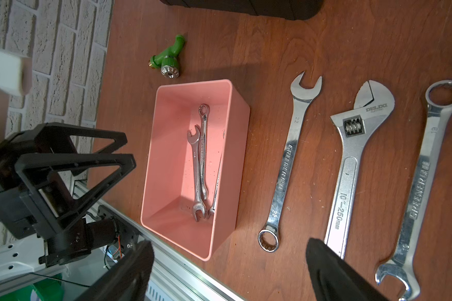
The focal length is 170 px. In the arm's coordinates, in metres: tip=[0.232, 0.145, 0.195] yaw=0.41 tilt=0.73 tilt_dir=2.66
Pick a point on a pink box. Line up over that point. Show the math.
Pink box: at (167, 218)
Spot straight below the gripper: (295, 200)
Error right in the picture ≈ -0.220 m
Error up in the picture ≈ -0.045 m
Picture right, in the arm's axes = (cos(yaw), sin(yaw)) = (cos(0.41), sin(0.41)) = (0.917, 0.399)
Picture up, in the arm's axes = (-sin(yaw), cos(yaw)) = (-0.399, 0.917)
Move = error right × picture right + error up × picture up = -0.220 × (0.917, 0.399) + (-0.045) × (-0.399, 0.917) = (-0.184, -0.129) m
Goal = tip + move = (0.232, 0.145) + (-0.184, -0.129) = (0.048, 0.016) m
Length of the move = √((-0.184)² + (-0.129)²) = 0.225 m
Lined up to begin with (within 0.02 m)? 0.225 ≥ 0.02, so no
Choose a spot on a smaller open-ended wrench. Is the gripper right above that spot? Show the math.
Smaller open-ended wrench: at (398, 267)
Spot straight below the gripper: (295, 200)
Error right in the picture ≈ 0.110 m
Error up in the picture ≈ -0.058 m
Picture right, in the arm's axes = (cos(yaw), sin(yaw)) = (cos(0.41), sin(0.41)) = (0.917, 0.399)
Picture up, in the arm's axes = (-sin(yaw), cos(yaw)) = (-0.399, 0.917)
Move = error right × picture right + error up × picture up = 0.110 × (0.917, 0.399) + (-0.058) × (-0.399, 0.917) = (0.124, -0.009) m
Goal = tip + move = (0.232, 0.145) + (0.124, -0.009) = (0.356, 0.136) m
Length of the move = √(0.124² + (-0.009)²) = 0.124 m
Lined up (within 0.02 m)? 0.124 ≥ 0.02, so no
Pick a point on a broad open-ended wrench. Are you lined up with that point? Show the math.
Broad open-ended wrench: at (303, 96)
Spot straight below the gripper: (295, 200)
Error right in the picture ≈ 0.016 m
Error up in the picture ≈ 0.142 m
Picture right, in the arm's axes = (cos(yaw), sin(yaw)) = (cos(0.41), sin(0.41)) = (0.917, 0.399)
Picture up, in the arm's axes = (-sin(yaw), cos(yaw)) = (-0.399, 0.917)
Move = error right × picture right + error up × picture up = 0.016 × (0.917, 0.399) + 0.142 × (-0.399, 0.917) = (-0.042, 0.137) m
Goal = tip + move = (0.232, 0.145) + (-0.042, 0.137) = (0.190, 0.282) m
Length of the move = √((-0.042)² + 0.137²) = 0.143 m
Lined up (within 0.02 m)? 0.143 ≥ 0.02, so no
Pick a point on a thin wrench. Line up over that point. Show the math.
Thin wrench: at (203, 111)
Spot straight below the gripper: (295, 200)
Error right in the picture ≈ -0.174 m
Error up in the picture ≈ 0.150 m
Picture right, in the arm's axes = (cos(yaw), sin(yaw)) = (cos(0.41), sin(0.41)) = (0.917, 0.399)
Picture up, in the arm's axes = (-sin(yaw), cos(yaw)) = (-0.399, 0.917)
Move = error right × picture right + error up × picture up = -0.174 × (0.917, 0.399) + 0.150 × (-0.399, 0.917) = (-0.219, 0.068) m
Goal = tip + move = (0.232, 0.145) + (-0.219, 0.068) = (0.013, 0.213) m
Length of the move = √((-0.219)² + 0.068²) = 0.229 m
Lined up to begin with (within 0.02 m)? 0.229 ≥ 0.02, so no
